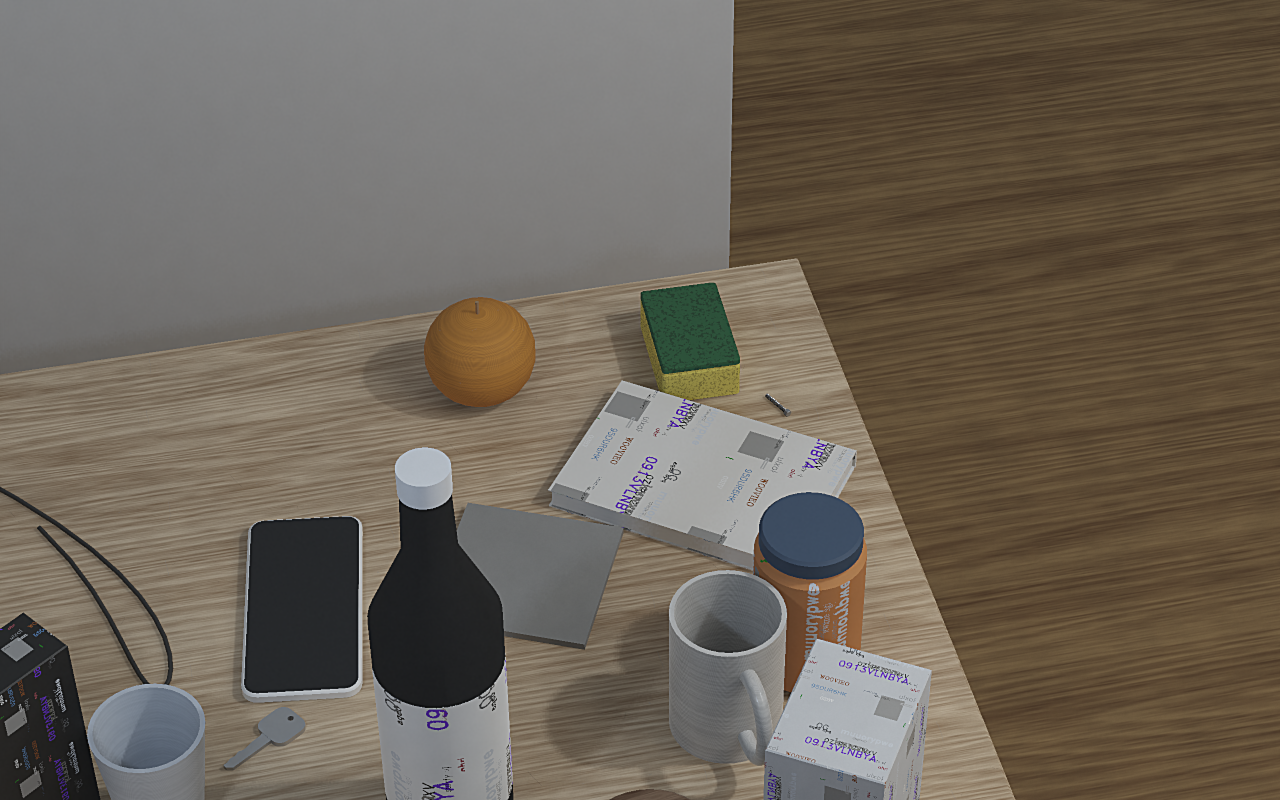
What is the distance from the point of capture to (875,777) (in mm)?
1527

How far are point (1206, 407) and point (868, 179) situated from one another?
1.633ft

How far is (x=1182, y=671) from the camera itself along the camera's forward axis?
2.631 metres

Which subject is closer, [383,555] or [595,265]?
[383,555]

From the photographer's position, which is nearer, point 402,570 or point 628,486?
point 402,570

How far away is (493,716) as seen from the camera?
1611 millimetres

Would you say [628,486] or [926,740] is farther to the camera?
[628,486]

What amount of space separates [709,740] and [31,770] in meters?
0.406

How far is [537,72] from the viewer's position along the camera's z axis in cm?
224.5

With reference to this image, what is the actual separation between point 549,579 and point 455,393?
17.1cm

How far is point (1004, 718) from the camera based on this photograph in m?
2.590

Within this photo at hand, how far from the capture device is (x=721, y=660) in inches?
66.19

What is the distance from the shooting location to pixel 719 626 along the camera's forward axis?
69.30 inches

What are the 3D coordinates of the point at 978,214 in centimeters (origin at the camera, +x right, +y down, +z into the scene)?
(37.4, -20.5, 312.8)

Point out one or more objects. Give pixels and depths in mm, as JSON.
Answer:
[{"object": "mug", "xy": [726, 687], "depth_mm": 1697}, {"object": "key", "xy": [271, 733], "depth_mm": 1761}]

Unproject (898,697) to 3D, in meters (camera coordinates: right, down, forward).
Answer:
(0.143, 0.165, 1.569)

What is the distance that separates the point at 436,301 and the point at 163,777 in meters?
0.811

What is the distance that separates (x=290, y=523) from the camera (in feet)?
6.199
